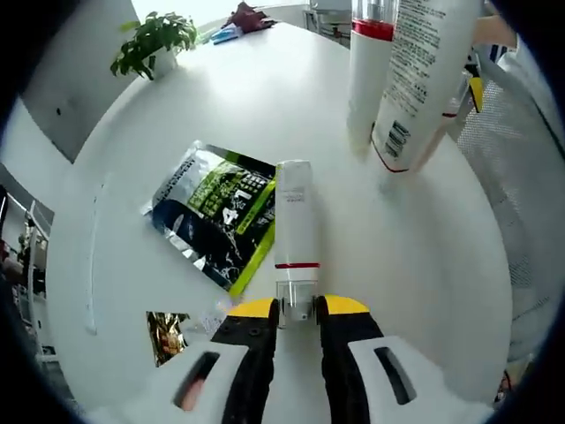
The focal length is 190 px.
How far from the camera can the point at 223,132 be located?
218mm

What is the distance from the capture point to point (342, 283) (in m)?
0.13

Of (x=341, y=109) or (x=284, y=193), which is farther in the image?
(x=341, y=109)

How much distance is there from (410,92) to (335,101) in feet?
0.57

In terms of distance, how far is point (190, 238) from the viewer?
0.515 ft

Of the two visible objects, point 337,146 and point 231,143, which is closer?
point 337,146

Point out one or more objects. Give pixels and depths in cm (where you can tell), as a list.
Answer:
- round white table (265,116): 22.1 cm
- potted plant (154,41)
- slim white bottle (294,221): 12.2 cm
- small gold packet (167,329): 12.3 cm
- red band (372,30)
- large white tube (424,79)

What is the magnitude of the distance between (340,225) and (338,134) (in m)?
0.11

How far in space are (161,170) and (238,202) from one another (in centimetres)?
14.2

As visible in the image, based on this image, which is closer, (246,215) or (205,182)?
(246,215)

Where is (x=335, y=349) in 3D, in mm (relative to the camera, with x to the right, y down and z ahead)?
(19, 53, 56)

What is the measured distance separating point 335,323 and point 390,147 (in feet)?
0.38

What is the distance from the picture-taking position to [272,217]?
0.516ft

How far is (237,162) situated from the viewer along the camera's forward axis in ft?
0.61

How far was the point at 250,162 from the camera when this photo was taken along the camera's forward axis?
0.606ft

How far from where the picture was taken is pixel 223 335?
0.209 ft

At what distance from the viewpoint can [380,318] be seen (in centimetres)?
11.3

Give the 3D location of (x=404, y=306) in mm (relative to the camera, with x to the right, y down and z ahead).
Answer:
(95, 76, 113)
